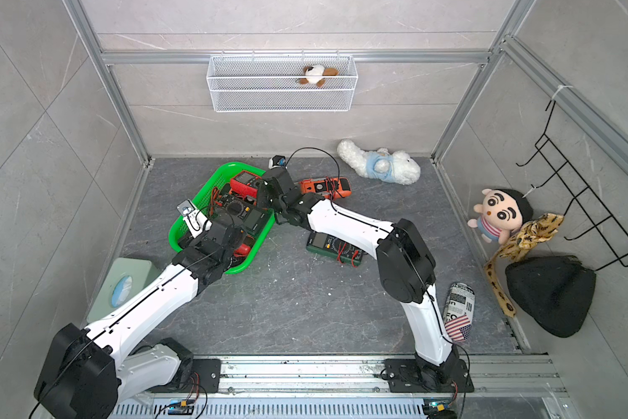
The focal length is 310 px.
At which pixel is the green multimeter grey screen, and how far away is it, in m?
(246, 215), 0.957 m
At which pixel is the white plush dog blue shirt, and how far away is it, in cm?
(368, 164), 109.7 cm
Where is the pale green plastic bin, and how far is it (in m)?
(126, 277), 0.839 m
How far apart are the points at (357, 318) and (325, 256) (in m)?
0.196
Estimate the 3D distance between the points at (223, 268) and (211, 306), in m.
0.306
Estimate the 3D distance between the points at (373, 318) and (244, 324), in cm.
35.4
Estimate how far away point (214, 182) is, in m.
1.040
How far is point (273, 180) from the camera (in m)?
0.719
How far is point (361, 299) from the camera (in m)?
0.873
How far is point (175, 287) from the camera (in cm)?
52.8
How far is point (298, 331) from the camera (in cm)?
82.0
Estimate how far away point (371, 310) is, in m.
0.854
